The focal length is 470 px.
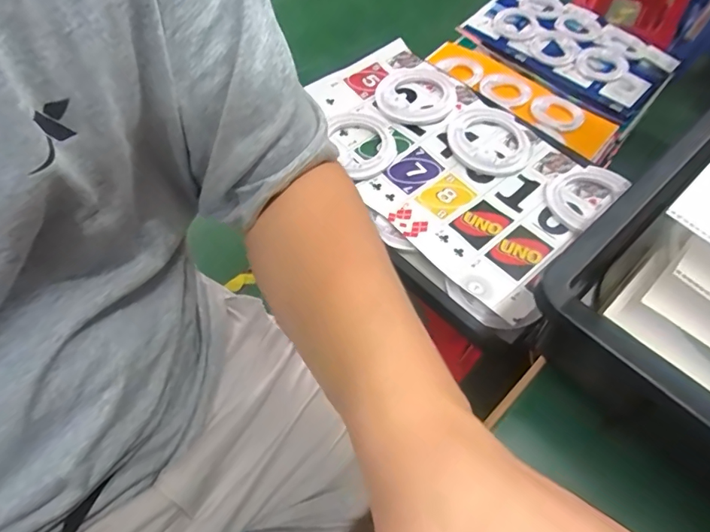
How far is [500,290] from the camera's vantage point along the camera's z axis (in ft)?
1.990

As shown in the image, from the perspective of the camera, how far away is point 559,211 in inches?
26.25

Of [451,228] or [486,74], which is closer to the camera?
[451,228]

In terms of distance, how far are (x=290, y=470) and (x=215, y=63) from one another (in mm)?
361

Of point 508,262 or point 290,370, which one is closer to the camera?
point 290,370

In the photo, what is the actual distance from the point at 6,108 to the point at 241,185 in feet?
0.421

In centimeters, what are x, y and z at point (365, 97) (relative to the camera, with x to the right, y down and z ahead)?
(1.7, -28.7, 80.6)

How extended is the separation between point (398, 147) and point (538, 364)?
0.495 m

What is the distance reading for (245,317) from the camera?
505mm

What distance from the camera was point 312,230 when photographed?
0.306 metres

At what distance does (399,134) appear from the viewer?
756 millimetres

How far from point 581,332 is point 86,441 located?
1.055ft

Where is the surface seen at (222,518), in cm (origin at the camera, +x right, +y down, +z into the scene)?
(-11.8, 22.6, 42.3)

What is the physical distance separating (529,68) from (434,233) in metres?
0.917

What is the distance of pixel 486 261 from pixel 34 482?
0.524m

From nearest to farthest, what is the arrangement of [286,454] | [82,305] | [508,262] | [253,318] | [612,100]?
[82,305] → [286,454] → [253,318] → [508,262] → [612,100]

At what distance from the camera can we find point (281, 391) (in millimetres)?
460

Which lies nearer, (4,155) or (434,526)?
(434,526)

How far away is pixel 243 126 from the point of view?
0.897 ft

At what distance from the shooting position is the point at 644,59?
1.328m

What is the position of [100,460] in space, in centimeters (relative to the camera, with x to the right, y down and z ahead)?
(-17.6, 13.5, 32.8)

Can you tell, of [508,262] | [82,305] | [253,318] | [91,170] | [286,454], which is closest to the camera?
[91,170]

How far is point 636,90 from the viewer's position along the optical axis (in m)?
1.263
